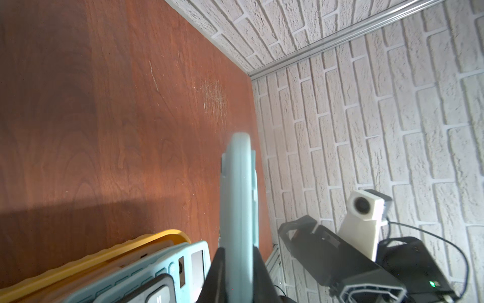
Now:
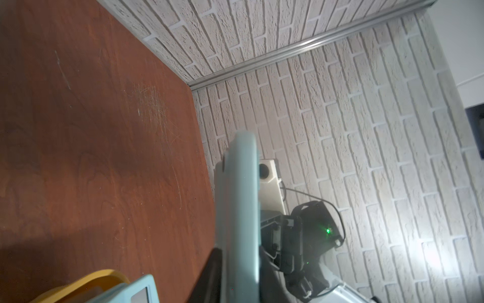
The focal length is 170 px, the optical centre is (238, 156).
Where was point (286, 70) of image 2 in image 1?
[363, 49]
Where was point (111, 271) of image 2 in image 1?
[179, 232]
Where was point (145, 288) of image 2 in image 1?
[201, 250]
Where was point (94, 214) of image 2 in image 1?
[170, 187]
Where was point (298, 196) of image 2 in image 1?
hidden
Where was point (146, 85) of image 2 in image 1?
[211, 80]
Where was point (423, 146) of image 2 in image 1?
out of view
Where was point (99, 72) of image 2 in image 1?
[176, 73]
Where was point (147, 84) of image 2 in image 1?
[212, 79]
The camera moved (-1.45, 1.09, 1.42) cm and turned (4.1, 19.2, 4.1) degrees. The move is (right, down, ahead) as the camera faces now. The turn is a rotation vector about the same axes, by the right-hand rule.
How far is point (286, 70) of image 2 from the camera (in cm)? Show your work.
Match in image 1: (363, 49)
Lens distortion: small, but non-square pixels can throw off triangulation
Estimated depth ≈ 70.3 cm
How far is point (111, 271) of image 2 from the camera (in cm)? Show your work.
Match in image 1: (179, 232)
Lens distortion: small, but non-square pixels can throw off triangulation
Estimated depth ≈ 18.5 cm
